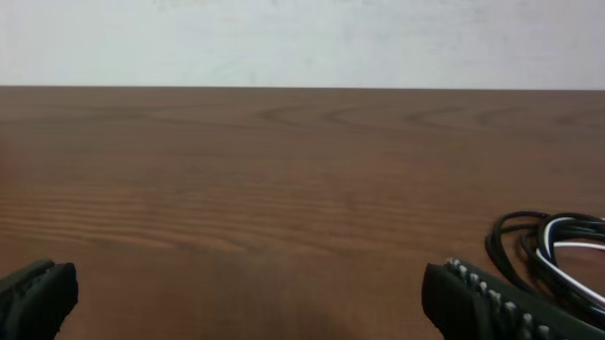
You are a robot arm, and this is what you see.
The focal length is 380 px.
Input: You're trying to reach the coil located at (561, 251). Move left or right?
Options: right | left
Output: right
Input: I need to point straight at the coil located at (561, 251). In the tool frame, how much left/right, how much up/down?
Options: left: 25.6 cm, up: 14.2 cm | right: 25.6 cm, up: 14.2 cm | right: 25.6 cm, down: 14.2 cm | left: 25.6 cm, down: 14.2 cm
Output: right: 25.6 cm, down: 14.2 cm
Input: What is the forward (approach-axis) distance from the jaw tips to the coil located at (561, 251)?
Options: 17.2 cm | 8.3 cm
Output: 17.2 cm
